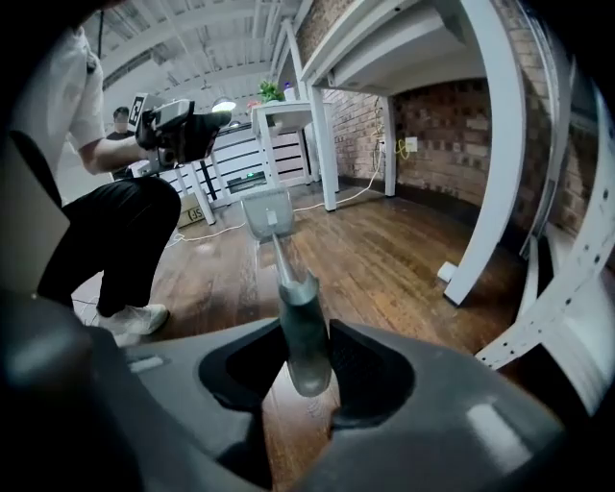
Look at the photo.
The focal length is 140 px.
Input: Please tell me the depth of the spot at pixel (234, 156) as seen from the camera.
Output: 161.5cm
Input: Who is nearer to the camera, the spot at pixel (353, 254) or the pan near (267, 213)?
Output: the spot at pixel (353, 254)
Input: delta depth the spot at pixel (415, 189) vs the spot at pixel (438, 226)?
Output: 23.6cm
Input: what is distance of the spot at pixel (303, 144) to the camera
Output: 168.6cm
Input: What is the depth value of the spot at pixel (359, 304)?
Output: 32.2cm
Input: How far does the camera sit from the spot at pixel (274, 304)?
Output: 36.4cm
